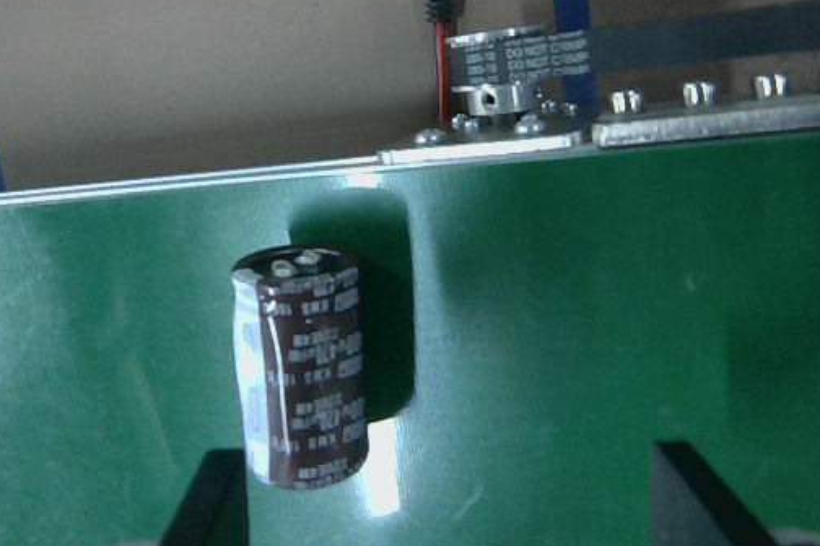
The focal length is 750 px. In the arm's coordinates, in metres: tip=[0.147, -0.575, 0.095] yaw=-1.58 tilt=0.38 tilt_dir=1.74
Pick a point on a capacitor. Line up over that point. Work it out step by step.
Capacitor: at (295, 325)
Where the gripper would land: (477, 413)
Offset right in the image ≈ -0.035 m
Offset up in the image ≈ 0.028 m
Image right, in the arm's axes = (cos(yaw), sin(yaw)) = (cos(-1.58), sin(-1.58)) = (-0.009, -1.000)
Image up, in the arm's axes = (-sin(yaw), cos(yaw)) = (1.000, -0.009)
Move = offset right × image right + offset up × image up = -0.035 × (-0.009, -1.000) + 0.028 × (1.000, -0.009) = (0.028, 0.035) m
New position = tip + move = (0.147, -0.575) + (0.028, 0.035) = (0.175, -0.540) m
Distance to move = √(0.028² + 0.035²) = 0.045 m
Lined up before moving (within 0.02 m)? 0.045 ≥ 0.02, so no
